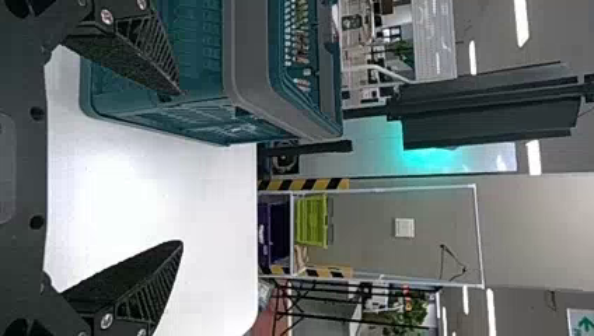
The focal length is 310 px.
Give me the depth of the surface at 520,44. Report lengths in cm.
Answer: 378 centimetres.
Please estimate how far the surface at 271,172 lies from the surface at 349,147. Report lengths in cm.
Answer: 90 centimetres.
The surface at 383,262 is it farther from camera than the surface at 579,35? (Y/N)
Answer: N.
